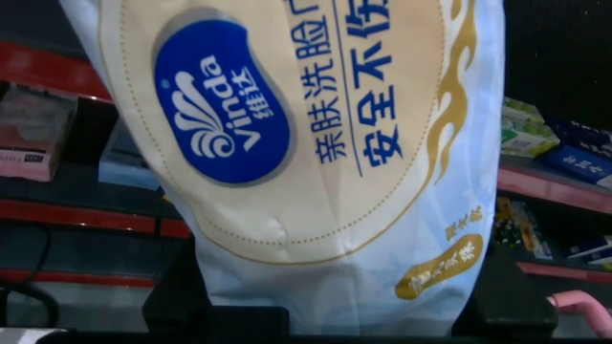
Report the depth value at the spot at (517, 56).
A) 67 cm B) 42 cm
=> A
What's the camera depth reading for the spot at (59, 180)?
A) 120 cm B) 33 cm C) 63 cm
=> C
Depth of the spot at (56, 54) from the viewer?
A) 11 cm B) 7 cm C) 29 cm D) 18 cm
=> C
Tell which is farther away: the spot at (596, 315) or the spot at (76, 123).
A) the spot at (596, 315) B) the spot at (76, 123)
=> B
